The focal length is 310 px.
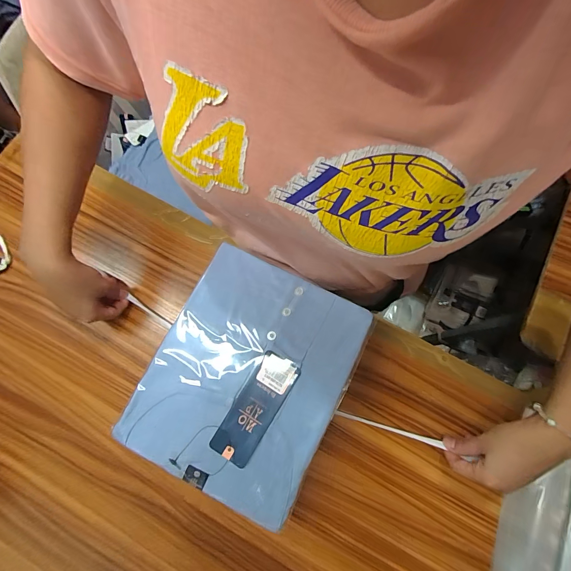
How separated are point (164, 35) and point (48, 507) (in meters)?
0.538

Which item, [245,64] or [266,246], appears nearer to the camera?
[245,64]

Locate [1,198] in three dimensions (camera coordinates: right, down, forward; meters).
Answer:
(-0.468, -0.143, 0.517)

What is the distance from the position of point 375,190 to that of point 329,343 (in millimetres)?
223

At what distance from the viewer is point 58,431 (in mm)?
430

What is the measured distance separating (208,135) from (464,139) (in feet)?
0.449

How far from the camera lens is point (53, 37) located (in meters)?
0.254

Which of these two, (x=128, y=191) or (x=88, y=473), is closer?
(x=88, y=473)

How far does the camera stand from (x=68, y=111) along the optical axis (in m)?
0.325

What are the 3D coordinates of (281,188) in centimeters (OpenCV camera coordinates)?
(-0.3, -6.1, 19.8)

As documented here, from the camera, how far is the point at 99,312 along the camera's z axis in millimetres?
408

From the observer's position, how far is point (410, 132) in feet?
0.493

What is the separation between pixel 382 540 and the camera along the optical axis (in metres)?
0.411

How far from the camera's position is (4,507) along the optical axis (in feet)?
1.319

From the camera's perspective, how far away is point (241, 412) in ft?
1.122

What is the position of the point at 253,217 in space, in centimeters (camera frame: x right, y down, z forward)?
(-2.5, -5.2, 24.0)

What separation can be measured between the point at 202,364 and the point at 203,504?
8.18 inches

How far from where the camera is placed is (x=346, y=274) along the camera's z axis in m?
0.349

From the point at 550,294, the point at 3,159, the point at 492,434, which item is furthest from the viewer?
the point at 3,159

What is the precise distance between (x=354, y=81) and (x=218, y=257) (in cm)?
27.8

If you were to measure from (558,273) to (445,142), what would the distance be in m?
0.478

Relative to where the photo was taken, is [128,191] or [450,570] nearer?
[450,570]

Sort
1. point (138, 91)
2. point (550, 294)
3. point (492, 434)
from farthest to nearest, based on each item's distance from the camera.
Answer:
point (550, 294) → point (492, 434) → point (138, 91)
